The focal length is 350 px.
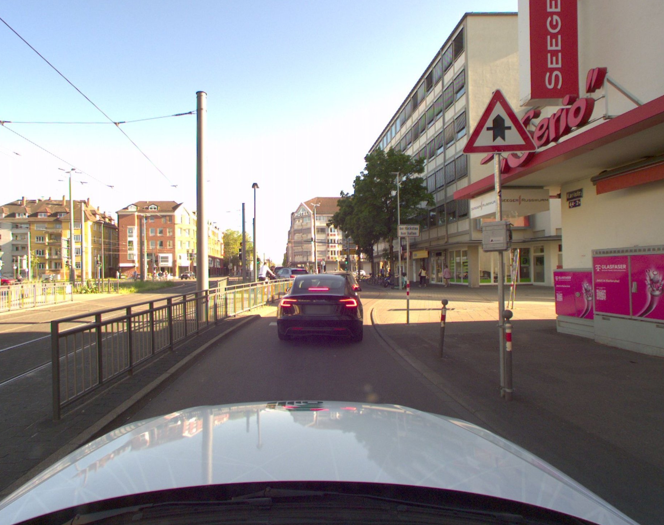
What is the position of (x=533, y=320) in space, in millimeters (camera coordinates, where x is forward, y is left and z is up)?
(9980, -5220, -1542)

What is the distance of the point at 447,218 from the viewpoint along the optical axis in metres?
30.5

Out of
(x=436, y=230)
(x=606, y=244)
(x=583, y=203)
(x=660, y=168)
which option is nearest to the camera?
(x=660, y=168)

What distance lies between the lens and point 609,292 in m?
6.93

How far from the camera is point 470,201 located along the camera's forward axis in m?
9.76

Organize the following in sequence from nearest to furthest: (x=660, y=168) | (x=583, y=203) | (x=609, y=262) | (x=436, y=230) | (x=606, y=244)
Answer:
(x=660, y=168), (x=609, y=262), (x=606, y=244), (x=583, y=203), (x=436, y=230)

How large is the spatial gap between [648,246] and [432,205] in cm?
2258

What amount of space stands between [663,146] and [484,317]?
5.69 m

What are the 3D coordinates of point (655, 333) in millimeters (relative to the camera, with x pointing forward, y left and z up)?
(6160, -5013, -1110)

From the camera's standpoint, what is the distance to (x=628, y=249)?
655 cm

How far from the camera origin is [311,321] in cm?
695

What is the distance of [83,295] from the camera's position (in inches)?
767

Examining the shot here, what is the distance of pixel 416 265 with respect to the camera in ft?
123

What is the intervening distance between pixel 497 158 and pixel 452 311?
895 centimetres

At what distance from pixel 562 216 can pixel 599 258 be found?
1832 mm

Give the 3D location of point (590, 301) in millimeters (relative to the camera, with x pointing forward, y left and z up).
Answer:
(7484, -4948, -763)

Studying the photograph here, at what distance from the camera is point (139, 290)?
24.0m

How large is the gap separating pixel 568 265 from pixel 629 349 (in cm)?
238

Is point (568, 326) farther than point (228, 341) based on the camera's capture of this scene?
Yes

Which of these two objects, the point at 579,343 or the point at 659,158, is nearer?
the point at 659,158

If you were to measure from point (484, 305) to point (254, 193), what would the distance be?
10.2 meters

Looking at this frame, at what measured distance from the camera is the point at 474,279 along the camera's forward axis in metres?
26.6

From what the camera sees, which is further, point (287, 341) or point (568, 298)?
point (568, 298)
